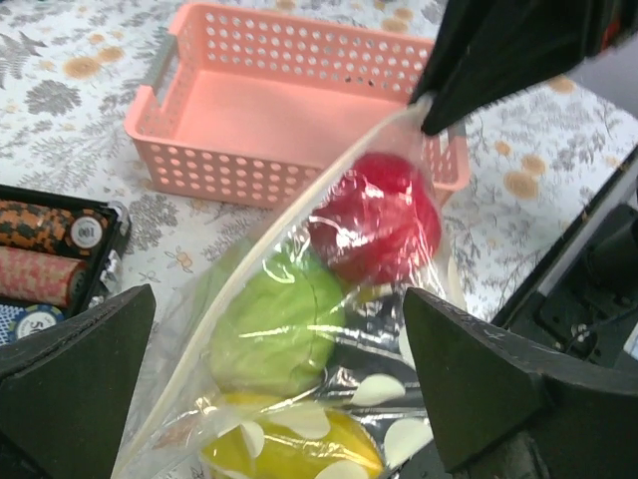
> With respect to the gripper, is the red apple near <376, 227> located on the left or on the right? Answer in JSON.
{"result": "right"}
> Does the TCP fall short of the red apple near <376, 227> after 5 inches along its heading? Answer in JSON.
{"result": false}
